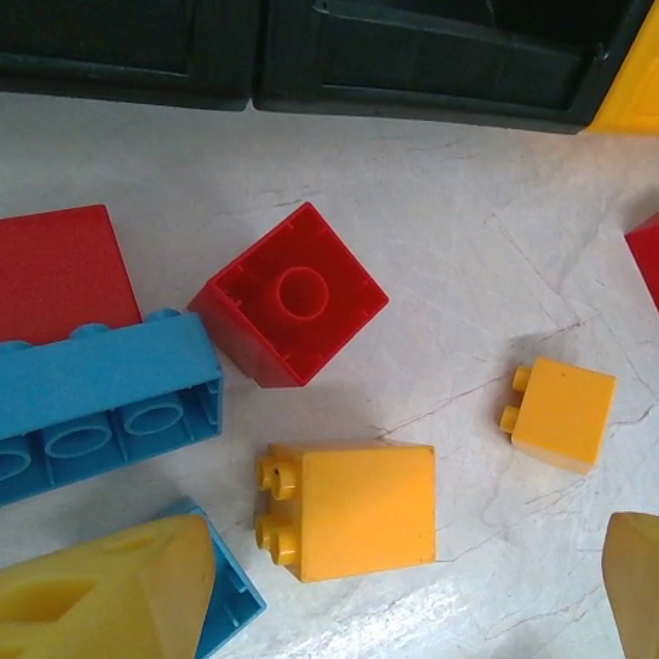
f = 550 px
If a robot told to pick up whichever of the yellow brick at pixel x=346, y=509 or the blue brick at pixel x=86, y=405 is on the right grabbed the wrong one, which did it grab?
The blue brick
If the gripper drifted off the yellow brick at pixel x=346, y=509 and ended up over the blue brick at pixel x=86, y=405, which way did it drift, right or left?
Left
